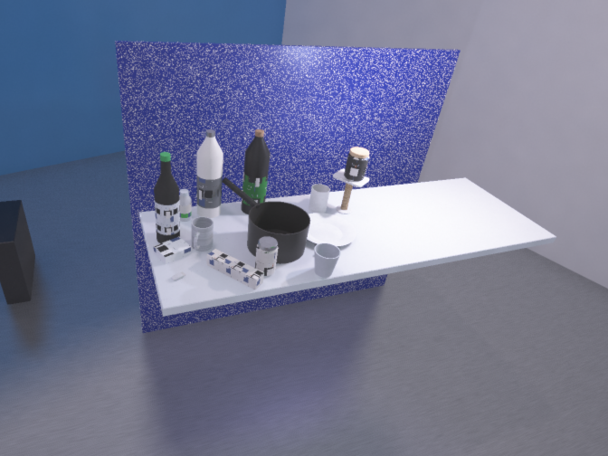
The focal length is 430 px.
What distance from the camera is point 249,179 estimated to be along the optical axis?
4.907ft

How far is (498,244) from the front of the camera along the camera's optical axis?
1.645 metres

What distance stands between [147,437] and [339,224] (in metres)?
1.206

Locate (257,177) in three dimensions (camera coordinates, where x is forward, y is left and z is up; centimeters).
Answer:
(148.8, 16.4, 17.6)

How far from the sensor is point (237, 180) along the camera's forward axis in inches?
76.22

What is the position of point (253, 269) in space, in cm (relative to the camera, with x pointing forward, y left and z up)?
(125.1, 14.8, -12.1)

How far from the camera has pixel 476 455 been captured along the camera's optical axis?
6.411 ft

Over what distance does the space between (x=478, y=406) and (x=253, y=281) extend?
5.069 feet

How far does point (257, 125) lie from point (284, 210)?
53.9 centimetres

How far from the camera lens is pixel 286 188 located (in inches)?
81.88

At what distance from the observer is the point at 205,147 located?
1386 mm

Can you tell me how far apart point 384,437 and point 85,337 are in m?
1.536

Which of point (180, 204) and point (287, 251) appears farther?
point (180, 204)

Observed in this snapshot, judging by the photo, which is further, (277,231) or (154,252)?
(277,231)

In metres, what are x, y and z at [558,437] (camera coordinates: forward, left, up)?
(2.105, -1.175, -0.971)

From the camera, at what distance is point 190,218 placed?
4.874 ft

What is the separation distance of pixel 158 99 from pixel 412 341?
183.7 centimetres

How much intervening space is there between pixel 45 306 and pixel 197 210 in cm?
136.3

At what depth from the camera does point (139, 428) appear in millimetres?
1781

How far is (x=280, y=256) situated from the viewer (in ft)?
4.392
